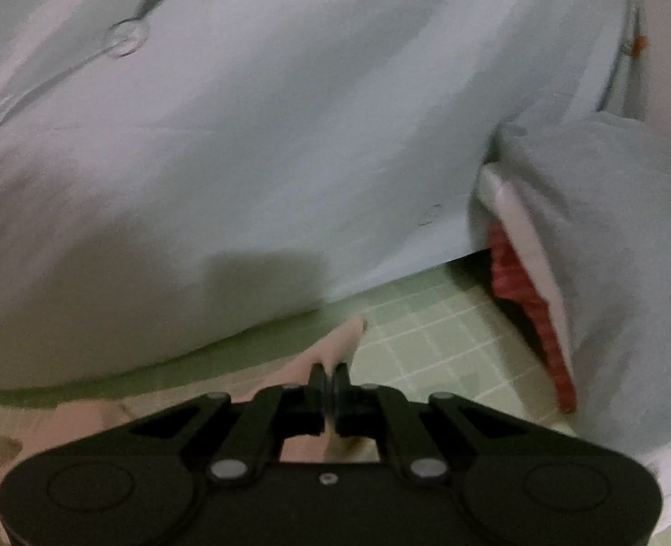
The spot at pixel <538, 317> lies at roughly 239 millimetres from the camera.
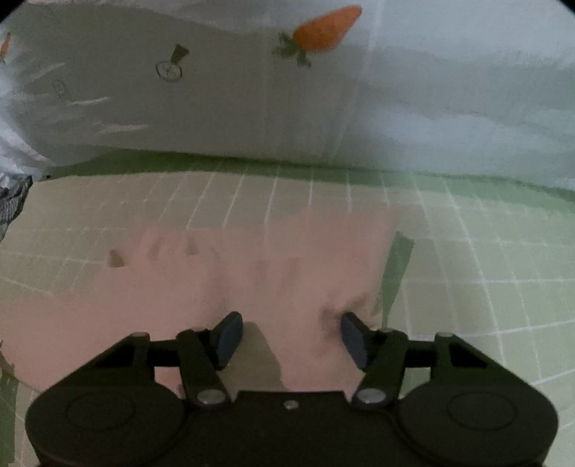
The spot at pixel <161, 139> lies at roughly 289 millimetres from the camera.
